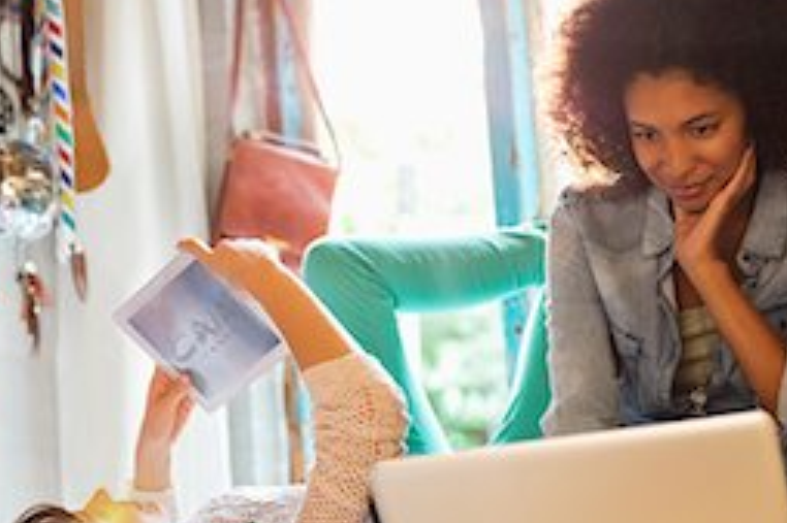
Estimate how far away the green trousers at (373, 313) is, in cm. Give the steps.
Endpoints: (303, 278), (545, 278)
Physical size ≈ 30.4 cm
Apparent size = 545 - 303 = 242 px
Focal length ≈ 1700 px
Depth = focal length · physical size / apparent size = 1700 · 30.4 / 242 = 213.6 cm
